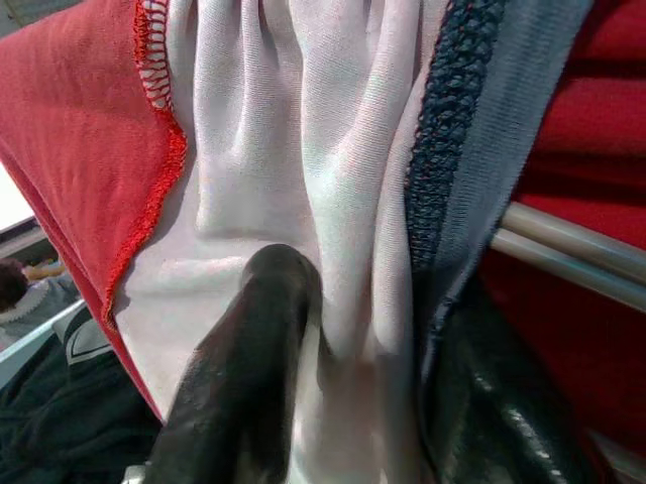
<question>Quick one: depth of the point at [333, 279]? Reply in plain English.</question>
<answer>The point at [333, 279] has a depth from the camera of 8.7 centimetres.</answer>
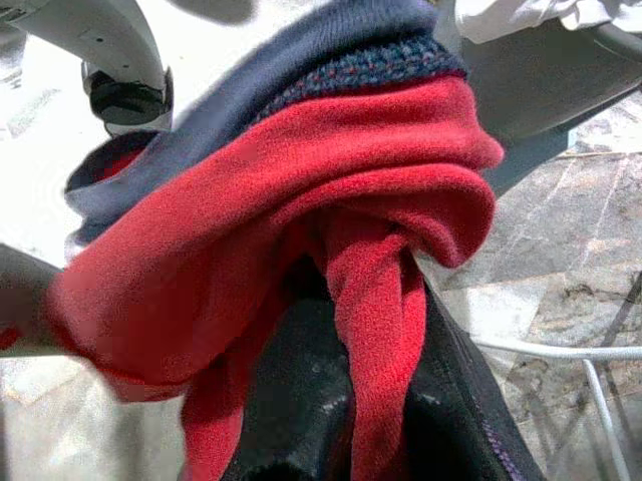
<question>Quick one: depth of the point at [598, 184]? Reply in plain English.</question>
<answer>The point at [598, 184] has a depth from the camera of 104.9 centimetres.</answer>
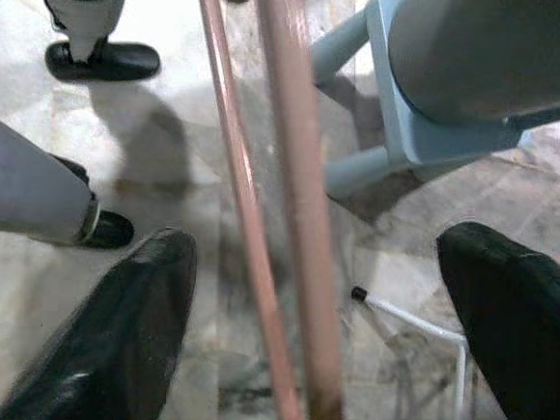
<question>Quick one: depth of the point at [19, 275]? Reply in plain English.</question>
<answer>The point at [19, 275] has a depth from the camera of 66.4 centimetres.</answer>
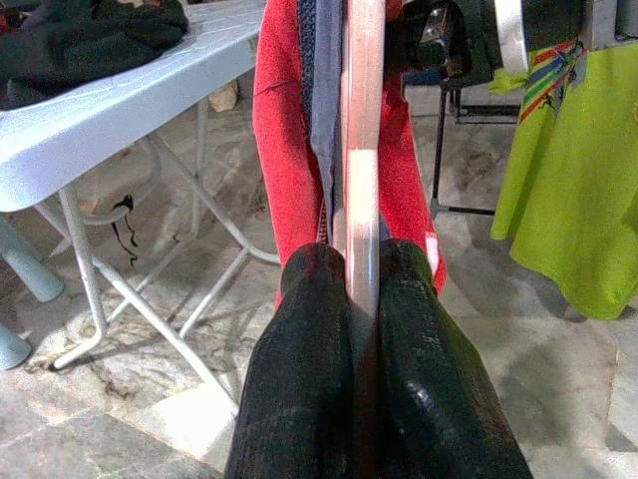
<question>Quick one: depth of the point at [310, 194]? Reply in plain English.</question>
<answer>The point at [310, 194] has a depth from the camera of 13.1 centimetres.</answer>
